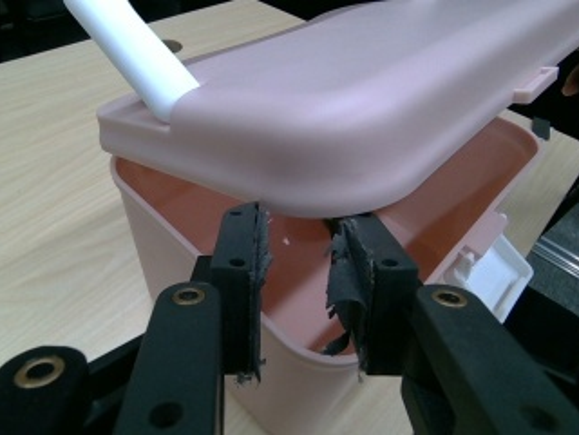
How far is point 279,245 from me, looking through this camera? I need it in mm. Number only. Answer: 325
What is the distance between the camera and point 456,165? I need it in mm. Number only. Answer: 294
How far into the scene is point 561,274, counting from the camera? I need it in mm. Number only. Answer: 1266
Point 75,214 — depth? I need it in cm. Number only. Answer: 32.4
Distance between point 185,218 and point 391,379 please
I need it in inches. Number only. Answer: 7.0
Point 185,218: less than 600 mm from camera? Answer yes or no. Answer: yes
